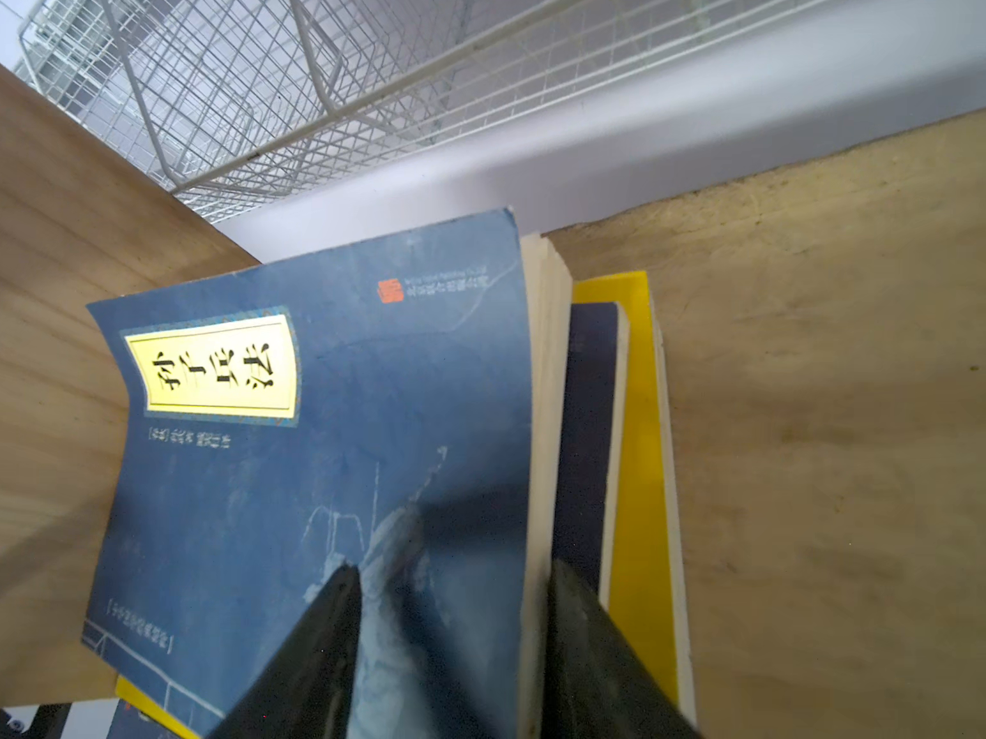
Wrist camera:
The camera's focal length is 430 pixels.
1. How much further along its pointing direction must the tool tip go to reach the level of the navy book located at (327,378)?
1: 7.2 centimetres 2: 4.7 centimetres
2
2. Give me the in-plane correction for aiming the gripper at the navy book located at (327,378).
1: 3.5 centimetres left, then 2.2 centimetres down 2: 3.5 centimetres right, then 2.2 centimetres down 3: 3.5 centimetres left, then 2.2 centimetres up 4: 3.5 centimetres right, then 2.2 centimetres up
3
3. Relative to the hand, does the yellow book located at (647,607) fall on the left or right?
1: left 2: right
2
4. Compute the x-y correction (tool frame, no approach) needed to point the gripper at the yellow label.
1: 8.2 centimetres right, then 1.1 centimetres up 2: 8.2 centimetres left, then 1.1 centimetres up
2
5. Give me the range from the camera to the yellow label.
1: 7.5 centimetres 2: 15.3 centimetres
2
